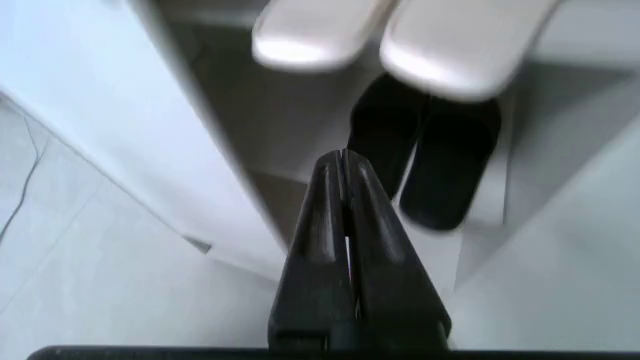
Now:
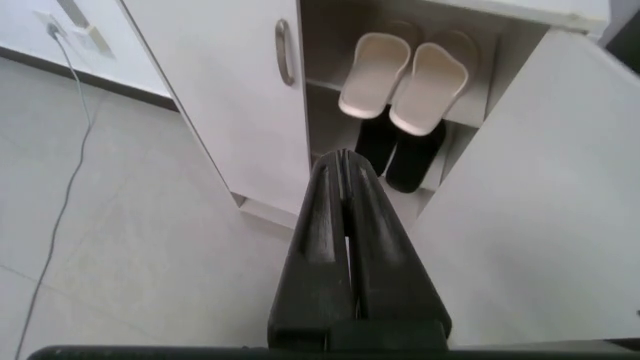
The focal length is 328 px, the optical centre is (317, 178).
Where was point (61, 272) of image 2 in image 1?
out of view
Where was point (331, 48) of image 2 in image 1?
out of view
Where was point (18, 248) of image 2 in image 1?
out of view
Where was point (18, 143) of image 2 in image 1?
out of view
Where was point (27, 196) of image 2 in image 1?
out of view
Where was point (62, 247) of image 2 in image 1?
out of view
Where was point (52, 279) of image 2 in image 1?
out of view
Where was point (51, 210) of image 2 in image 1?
out of view
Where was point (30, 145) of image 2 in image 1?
out of view
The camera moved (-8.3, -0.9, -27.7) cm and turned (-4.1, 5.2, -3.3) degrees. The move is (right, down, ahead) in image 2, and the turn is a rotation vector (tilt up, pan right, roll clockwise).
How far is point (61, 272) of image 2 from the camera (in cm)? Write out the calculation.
Same point in image 1: out of view, so can't triangulate
Estimated depth ≈ 98.5 cm
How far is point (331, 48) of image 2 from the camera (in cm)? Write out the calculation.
Same point in image 1: out of view, so can't triangulate
Estimated depth ≈ 61.3 cm
